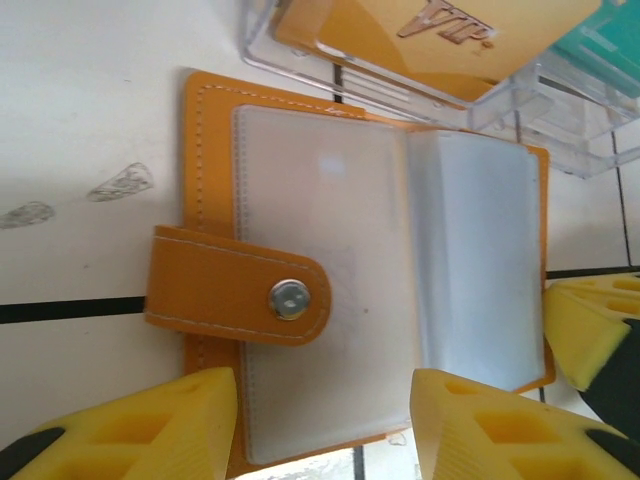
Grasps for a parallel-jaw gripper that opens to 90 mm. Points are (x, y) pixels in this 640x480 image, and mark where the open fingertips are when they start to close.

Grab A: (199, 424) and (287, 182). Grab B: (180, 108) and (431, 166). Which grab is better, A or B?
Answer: A

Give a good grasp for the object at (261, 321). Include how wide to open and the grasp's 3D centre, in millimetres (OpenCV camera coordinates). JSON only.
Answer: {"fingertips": [[220, 385], [257, 207]], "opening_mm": 45, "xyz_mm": [-20, 13, 99]}

